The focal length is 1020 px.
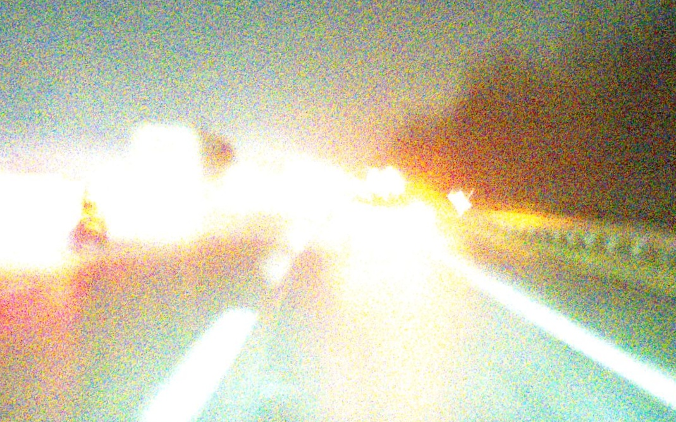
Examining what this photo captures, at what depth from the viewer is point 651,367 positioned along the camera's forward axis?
29.1 ft

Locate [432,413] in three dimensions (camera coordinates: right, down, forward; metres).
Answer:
(0.66, 1.36, 7.18)

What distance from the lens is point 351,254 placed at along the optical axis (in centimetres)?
2099

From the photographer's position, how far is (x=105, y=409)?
7197 millimetres

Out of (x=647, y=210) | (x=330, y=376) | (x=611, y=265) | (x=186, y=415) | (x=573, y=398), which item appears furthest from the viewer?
(x=647, y=210)

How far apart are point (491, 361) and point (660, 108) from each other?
76.8 ft

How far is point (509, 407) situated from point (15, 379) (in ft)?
13.0

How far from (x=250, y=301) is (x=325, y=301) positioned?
1.12m

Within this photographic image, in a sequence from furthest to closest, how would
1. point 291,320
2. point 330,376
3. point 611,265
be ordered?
point 611,265 > point 291,320 > point 330,376

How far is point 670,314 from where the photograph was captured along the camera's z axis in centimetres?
1267

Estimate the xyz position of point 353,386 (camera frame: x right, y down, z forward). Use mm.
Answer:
(126, 1310, 8004)

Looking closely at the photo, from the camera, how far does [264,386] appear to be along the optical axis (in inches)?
314

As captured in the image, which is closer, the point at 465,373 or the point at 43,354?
the point at 465,373

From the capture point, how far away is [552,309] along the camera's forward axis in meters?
13.2

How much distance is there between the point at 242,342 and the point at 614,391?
405cm

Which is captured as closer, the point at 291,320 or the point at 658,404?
the point at 658,404

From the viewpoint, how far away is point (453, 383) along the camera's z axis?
321 inches

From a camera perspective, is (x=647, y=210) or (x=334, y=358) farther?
(x=647, y=210)

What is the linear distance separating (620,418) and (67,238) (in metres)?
17.8

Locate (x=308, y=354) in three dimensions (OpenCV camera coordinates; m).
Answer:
(-0.27, 1.28, 9.61)

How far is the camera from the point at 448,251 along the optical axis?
2098 cm

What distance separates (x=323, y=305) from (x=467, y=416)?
667 cm

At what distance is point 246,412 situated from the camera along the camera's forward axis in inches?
282
